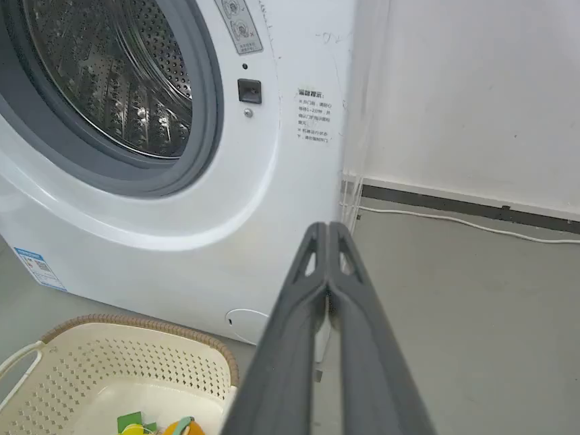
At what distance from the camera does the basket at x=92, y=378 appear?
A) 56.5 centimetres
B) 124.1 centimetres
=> A
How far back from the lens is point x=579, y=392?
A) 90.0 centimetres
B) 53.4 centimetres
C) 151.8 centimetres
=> B
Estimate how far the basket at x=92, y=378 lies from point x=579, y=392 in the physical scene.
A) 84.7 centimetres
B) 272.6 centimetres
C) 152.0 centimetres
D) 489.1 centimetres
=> A
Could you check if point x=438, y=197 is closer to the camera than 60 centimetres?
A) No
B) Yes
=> A
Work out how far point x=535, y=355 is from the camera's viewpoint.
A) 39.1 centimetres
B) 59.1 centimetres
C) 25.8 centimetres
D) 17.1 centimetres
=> B
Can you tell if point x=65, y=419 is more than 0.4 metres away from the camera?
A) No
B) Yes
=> B
